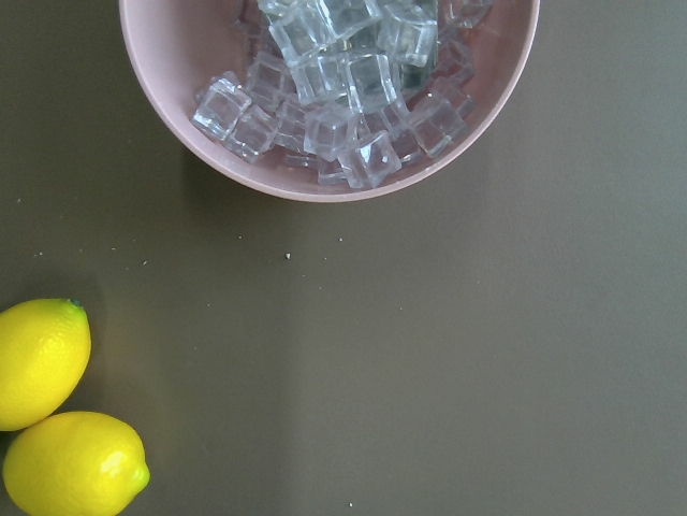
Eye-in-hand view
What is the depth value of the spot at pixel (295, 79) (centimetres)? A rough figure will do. 25 cm.
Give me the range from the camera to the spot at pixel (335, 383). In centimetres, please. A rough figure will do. 34 cm.
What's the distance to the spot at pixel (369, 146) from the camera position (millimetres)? 255 mm.
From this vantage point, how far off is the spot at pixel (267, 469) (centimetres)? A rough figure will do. 35 cm.
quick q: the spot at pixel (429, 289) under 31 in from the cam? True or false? True.
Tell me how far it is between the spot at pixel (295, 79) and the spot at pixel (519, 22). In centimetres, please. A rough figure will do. 11 cm.
